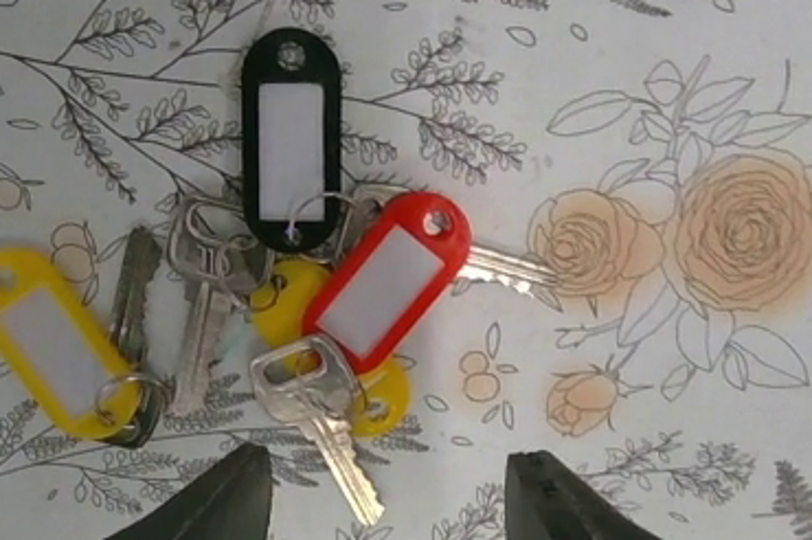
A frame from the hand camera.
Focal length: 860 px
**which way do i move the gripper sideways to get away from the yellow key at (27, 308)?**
Right.

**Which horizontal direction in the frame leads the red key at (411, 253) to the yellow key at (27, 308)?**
Left.

